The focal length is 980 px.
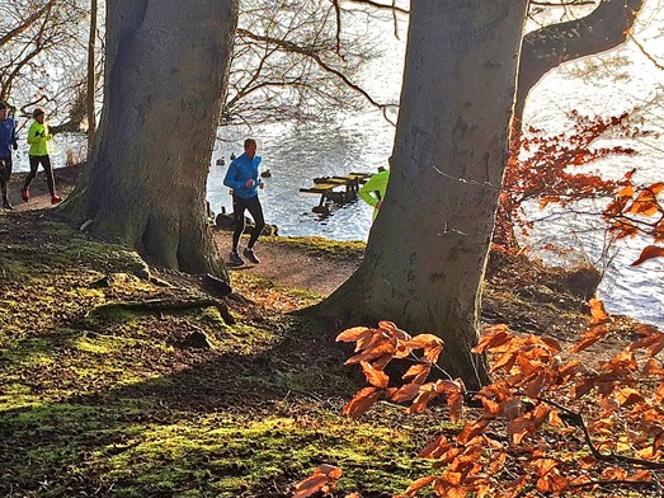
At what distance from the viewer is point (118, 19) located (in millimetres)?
8147

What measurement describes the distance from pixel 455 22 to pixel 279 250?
30.0ft

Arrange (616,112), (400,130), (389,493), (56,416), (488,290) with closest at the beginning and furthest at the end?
(389,493), (56,416), (400,130), (488,290), (616,112)

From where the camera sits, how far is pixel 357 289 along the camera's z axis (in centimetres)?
702

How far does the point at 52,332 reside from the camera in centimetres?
596

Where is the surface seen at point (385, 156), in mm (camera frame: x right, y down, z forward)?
(1517, -2642, 28285)

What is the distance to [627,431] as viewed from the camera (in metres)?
3.46

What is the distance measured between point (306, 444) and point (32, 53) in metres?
14.9

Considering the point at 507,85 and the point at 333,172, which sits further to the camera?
the point at 333,172

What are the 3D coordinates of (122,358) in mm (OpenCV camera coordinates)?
(-1260, 660, 5805)

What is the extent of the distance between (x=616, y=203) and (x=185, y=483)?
2051 mm

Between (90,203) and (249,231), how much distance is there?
908 centimetres

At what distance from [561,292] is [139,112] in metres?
8.48

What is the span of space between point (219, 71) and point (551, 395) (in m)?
5.47

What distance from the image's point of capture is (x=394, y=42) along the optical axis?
116 feet

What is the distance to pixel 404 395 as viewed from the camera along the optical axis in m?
2.42

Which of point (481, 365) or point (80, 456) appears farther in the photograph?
point (481, 365)

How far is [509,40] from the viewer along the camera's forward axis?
21.2 feet

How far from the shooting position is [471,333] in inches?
271

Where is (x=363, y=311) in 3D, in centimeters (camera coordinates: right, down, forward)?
(22, 44, 690)

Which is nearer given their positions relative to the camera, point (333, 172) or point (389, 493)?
point (389, 493)

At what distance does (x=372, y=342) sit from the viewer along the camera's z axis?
2.34m

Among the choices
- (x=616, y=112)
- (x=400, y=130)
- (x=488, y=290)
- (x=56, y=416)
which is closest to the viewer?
(x=56, y=416)
